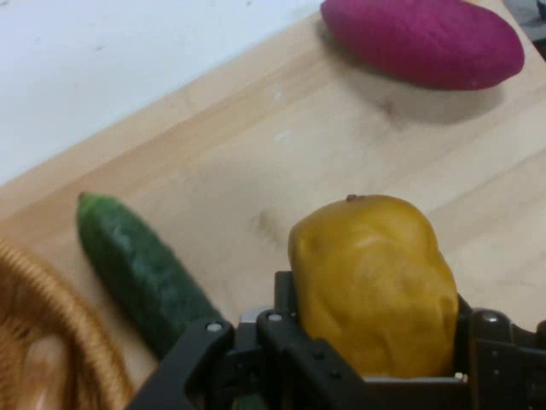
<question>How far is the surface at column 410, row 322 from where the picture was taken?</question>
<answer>12.6 centimetres</answer>
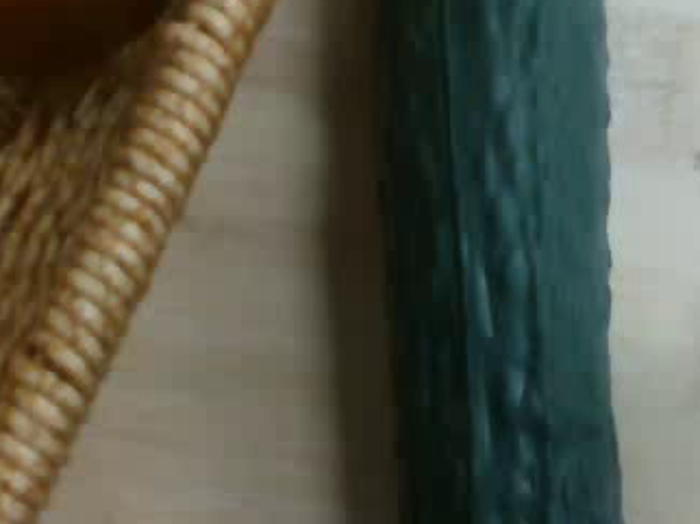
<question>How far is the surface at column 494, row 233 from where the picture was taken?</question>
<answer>19.8 centimetres</answer>
